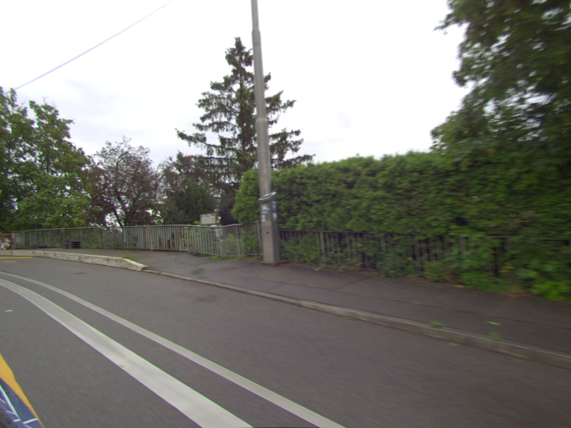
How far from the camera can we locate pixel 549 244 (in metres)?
5.50

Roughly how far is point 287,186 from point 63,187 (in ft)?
61.6

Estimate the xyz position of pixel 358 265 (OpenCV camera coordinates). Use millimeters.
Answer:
(1557, 1079, 7648)

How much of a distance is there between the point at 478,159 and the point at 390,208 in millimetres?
1817

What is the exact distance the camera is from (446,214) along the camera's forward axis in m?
6.54

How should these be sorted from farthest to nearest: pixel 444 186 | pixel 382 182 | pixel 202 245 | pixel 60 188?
pixel 60 188, pixel 202 245, pixel 382 182, pixel 444 186

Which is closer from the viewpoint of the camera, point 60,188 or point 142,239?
point 142,239

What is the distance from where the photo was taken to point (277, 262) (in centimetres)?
876

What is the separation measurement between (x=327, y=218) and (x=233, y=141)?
15.9 m

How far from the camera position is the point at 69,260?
12.6m

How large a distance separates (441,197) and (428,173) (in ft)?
1.60

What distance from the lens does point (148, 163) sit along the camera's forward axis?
1686 centimetres

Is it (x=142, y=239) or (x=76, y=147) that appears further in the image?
(x=76, y=147)

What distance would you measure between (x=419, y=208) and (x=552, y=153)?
2.20 metres

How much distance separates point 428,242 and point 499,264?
123 cm

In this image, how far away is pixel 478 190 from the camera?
20.2 ft

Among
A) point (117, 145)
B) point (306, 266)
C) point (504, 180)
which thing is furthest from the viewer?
point (117, 145)

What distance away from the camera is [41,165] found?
2595 cm

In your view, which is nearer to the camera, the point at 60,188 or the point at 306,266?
the point at 306,266

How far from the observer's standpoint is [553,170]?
5.34 meters

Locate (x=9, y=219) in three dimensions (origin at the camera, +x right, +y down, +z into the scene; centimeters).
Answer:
(-1713, 32, 2206)

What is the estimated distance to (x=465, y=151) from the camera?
6.34 m

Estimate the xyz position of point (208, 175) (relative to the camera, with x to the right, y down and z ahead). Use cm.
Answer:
(-460, -224, 2125)
